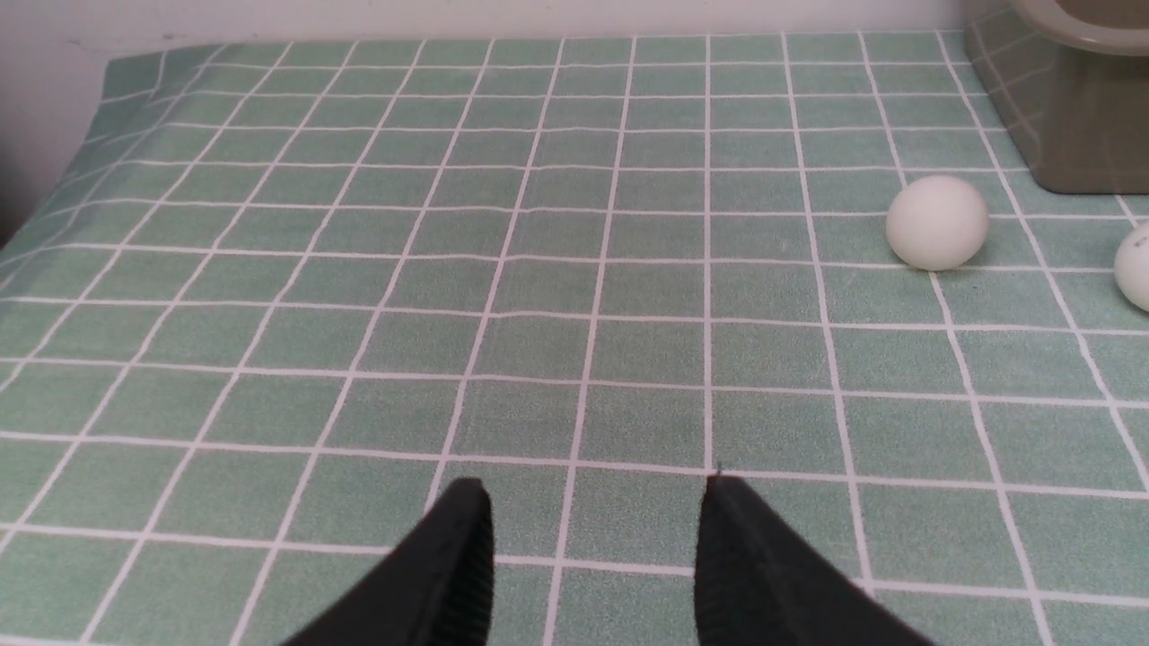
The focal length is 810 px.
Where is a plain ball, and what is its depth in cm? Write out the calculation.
Pixel: (939, 212)
Edge pixels: (938, 175), (938, 270)
Span in the image = 270 - 175 = 95 px
Physical span ~ 4.0 cm
Distance = focal length * physical span / span in the image = 810 * 4.0 / 95 = 34.1 cm
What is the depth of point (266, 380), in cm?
33.4
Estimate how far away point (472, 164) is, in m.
0.445
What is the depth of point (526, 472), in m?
0.294
